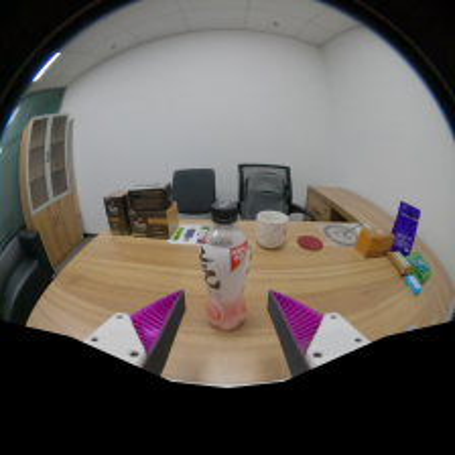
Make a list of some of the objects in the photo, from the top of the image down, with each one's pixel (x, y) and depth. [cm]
black office chair: [261, 187], 121.9 cm
black office chair: [193, 189], 146.8 cm
dark brown box: [155, 196], 49.2 cm
wooden cabinet: [317, 202], 118.1 cm
dark brown box: [114, 204], 51.1 cm
dark brown box: [147, 224], 52.9 cm
white mug: [271, 226], 45.8 cm
colorful paper sheet: [185, 234], 58.1 cm
red round coaster: [307, 242], 52.5 cm
orange box: [372, 242], 40.0 cm
plastic drink bottle: [226, 252], 19.6 cm

